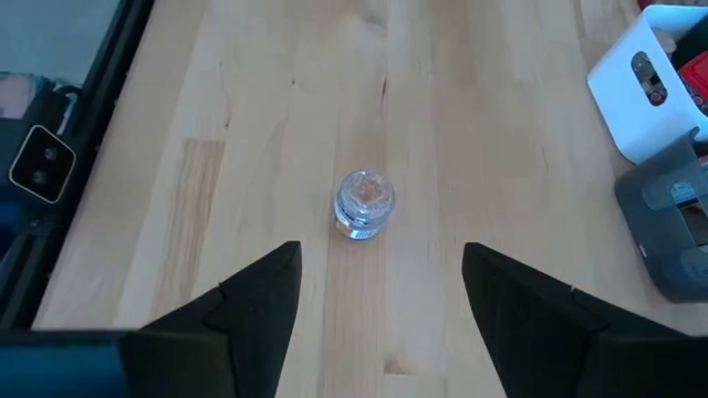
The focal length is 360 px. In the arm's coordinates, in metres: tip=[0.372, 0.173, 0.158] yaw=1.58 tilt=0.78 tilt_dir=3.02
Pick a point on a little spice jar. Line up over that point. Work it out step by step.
Little spice jar: at (365, 200)
Where the gripper would land: (336, 315)
Gap right in the image ≈ 0.014 m
Gap up in the image ≈ 0.069 m
Image right, in the arm's axes = (cos(yaw), sin(yaw)) = (cos(1.58), sin(1.58)) = (-0.009, 1.000)
Image up, in the arm's axes = (-sin(yaw), cos(yaw)) = (-1.000, -0.009)
Move = gap right × image right + gap up × image up = 0.014 × (-0.009, 1.000) + 0.069 × (-1.000, -0.009) = (-0.069, 0.013) m
Target = tip + move = (0.372, 0.173) + (-0.069, 0.013) = (0.303, 0.186) m
Distance to move = √((-0.069)² + 0.013²) = 0.070 m
Lined up to begin with (within 0.02 m)? 0.070 ≥ 0.02, so no
